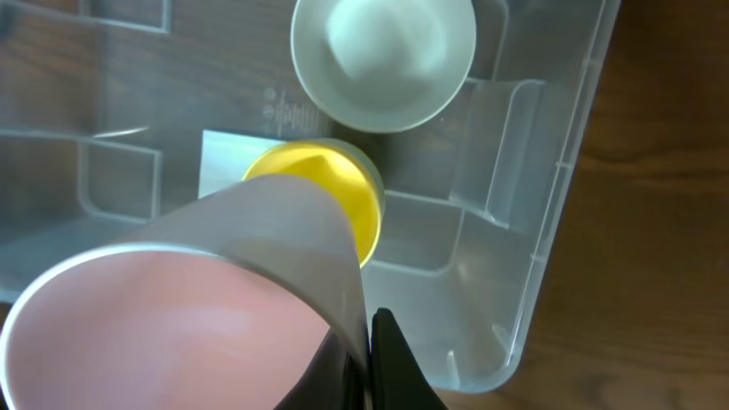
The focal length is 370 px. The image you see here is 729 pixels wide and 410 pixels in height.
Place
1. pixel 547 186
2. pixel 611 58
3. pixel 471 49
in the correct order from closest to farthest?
1. pixel 547 186
2. pixel 471 49
3. pixel 611 58

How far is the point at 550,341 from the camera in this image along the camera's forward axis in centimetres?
34.8

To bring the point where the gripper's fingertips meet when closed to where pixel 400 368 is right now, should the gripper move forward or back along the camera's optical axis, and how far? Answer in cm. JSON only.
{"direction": "back", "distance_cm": 2.9}

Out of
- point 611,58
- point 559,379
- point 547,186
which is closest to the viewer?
point 547,186

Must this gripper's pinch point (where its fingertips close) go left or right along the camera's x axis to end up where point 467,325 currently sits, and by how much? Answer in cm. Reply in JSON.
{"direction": "right", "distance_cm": 7.9}

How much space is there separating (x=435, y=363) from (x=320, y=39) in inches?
9.35

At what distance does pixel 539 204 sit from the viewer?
201mm

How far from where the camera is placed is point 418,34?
0.923 feet

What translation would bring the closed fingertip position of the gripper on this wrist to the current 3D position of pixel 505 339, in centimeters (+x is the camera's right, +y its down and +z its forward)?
(8.3, 4.4, 11.8)

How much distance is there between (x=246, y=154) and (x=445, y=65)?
184 millimetres

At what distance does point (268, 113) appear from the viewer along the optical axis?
32.1cm

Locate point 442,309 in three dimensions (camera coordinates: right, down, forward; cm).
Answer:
(7.7, 10.0, 35.1)

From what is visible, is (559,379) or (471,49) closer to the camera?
(471,49)

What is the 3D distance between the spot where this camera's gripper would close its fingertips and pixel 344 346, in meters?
0.017

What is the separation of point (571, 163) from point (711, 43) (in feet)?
0.726

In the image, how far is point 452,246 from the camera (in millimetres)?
337

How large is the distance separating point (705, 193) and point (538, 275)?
0.231 meters

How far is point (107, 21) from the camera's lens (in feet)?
1.048

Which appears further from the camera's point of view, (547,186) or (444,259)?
(444,259)

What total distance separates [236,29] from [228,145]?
98mm

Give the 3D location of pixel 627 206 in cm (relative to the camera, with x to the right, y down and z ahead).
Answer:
(23.1, 0.3, 31.8)

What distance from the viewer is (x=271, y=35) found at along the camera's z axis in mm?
308

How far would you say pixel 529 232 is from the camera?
0.207m

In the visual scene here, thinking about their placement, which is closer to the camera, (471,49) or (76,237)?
(471,49)

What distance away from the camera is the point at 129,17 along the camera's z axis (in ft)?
1.038

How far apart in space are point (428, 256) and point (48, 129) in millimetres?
376

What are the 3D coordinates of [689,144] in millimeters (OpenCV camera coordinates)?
(273, -49, 304)
